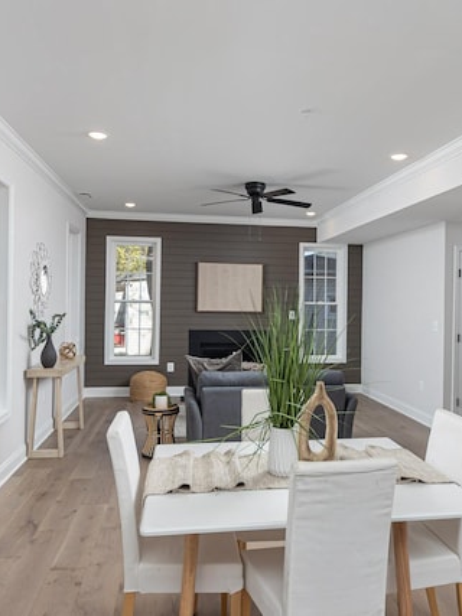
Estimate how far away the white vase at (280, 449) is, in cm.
212.3
